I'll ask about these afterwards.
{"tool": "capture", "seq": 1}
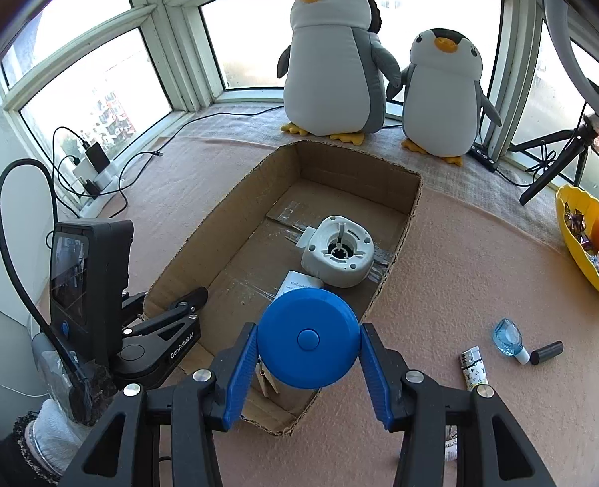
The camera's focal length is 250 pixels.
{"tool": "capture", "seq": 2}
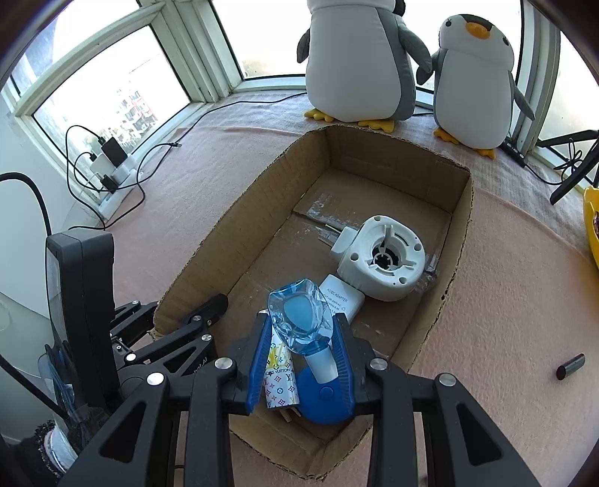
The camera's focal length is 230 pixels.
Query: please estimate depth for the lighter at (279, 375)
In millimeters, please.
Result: 151
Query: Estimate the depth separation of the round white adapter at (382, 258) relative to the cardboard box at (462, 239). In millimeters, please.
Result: 33
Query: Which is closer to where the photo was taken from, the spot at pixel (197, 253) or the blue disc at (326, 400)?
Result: blue disc at (326, 400)
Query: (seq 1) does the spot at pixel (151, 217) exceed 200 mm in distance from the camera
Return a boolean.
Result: true
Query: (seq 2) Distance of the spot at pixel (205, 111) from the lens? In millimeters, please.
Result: 480
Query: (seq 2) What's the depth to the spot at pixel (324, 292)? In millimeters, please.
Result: 174
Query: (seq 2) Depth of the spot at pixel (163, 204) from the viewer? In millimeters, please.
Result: 324
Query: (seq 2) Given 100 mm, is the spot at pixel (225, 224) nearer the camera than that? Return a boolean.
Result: false
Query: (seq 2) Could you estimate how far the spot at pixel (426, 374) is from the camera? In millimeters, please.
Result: 150
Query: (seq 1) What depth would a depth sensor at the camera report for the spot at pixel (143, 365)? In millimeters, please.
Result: 112
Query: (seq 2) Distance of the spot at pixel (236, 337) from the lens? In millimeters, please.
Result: 195
